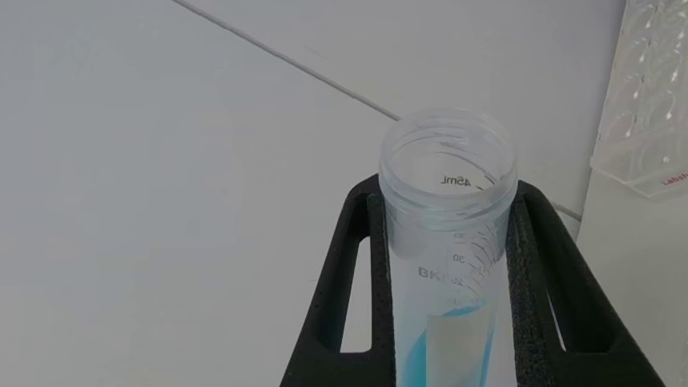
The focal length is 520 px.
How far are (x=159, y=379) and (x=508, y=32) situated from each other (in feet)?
1.45

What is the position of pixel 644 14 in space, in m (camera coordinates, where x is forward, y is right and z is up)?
(0.412, 0.253, 0.151)

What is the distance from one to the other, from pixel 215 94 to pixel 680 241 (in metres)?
0.37

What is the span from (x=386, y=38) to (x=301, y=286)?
9.29 inches

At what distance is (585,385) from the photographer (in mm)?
68

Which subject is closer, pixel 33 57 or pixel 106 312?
pixel 106 312

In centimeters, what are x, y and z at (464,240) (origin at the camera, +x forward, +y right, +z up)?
(11.3, 2.7, -1.1)

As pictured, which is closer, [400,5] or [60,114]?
[60,114]

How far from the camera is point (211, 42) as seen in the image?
1.402 ft

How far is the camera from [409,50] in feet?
1.57

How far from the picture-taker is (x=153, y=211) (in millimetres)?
382

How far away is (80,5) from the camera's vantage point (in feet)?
1.34

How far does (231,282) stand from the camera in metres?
0.38

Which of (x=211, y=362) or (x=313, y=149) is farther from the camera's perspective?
(x=313, y=149)

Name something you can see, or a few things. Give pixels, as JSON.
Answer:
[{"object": "clear test tube", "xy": [445, 279]}]

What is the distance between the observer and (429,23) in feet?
1.61

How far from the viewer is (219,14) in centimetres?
43.4

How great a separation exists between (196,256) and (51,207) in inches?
3.85
